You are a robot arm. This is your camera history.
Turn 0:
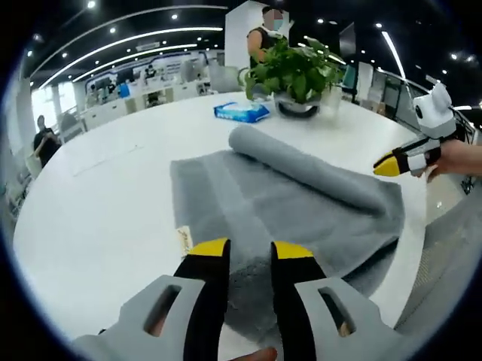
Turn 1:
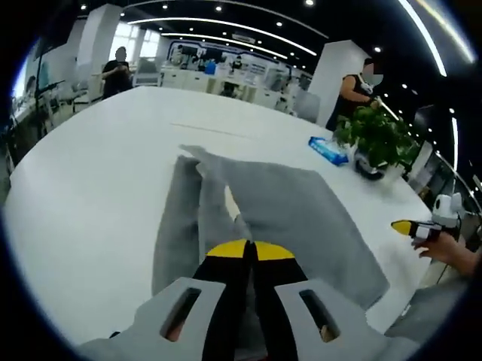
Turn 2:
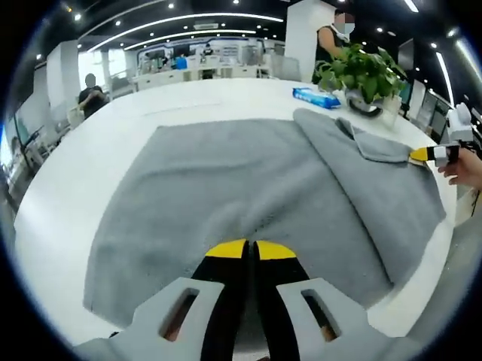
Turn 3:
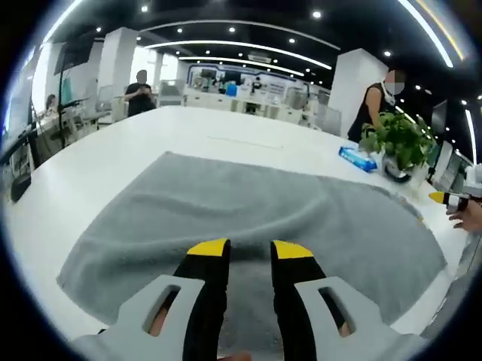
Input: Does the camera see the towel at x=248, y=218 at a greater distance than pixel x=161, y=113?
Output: No
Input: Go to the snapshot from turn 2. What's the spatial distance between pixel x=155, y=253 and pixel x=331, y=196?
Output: 6.8 in
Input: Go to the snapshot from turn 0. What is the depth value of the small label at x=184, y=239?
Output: 6.4 in
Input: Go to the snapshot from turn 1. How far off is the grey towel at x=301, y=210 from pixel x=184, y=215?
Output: 7.9 in
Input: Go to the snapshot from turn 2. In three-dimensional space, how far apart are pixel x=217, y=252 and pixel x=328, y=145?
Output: 7.9 in
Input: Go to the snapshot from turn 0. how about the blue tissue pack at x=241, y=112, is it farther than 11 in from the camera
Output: Yes
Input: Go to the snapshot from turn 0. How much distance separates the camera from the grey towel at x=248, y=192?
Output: 8.6 in
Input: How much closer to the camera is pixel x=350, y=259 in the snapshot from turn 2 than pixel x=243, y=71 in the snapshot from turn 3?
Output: 187.4 in
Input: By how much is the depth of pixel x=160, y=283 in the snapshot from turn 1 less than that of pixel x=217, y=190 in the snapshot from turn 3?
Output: 5.4 in
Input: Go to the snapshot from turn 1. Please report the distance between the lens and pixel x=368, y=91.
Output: 41.9 in
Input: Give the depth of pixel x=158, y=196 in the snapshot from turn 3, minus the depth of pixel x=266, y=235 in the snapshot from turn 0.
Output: 1.8 in
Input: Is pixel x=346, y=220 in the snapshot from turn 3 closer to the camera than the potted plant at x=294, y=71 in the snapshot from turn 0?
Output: Yes
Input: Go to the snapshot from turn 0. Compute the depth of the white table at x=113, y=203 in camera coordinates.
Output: 8.0 in
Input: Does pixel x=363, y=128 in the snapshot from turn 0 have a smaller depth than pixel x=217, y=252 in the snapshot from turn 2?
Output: No
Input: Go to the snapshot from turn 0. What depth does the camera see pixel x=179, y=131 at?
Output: 17.2 in
